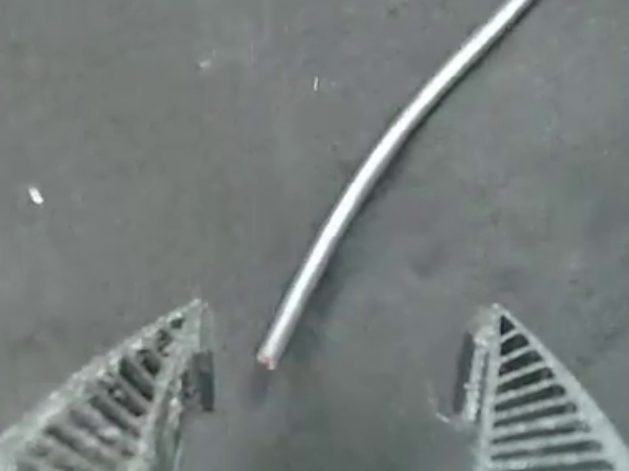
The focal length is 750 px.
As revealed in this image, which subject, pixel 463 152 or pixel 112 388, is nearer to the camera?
pixel 112 388

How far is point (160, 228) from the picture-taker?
0.159m

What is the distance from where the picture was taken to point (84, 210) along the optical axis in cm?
15.9

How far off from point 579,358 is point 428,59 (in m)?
0.070

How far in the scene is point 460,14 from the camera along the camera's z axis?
17.0cm

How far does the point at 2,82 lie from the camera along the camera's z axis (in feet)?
0.539

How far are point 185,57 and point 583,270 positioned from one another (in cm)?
9.6

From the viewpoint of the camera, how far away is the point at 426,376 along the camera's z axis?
0.508 ft

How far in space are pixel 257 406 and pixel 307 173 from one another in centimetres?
5.0

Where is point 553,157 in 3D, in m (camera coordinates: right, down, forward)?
(0.051, -0.017, 0.165)

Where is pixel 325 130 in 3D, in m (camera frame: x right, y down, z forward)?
(0.002, -0.023, 0.164)

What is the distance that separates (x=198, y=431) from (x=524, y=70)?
104mm

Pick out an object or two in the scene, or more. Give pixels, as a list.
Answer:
- grey cable [408, 128]

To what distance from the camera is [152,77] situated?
16.5 centimetres

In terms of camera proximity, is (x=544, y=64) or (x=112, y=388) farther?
(x=544, y=64)

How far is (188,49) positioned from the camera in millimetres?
167

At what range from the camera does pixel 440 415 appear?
0.504 ft
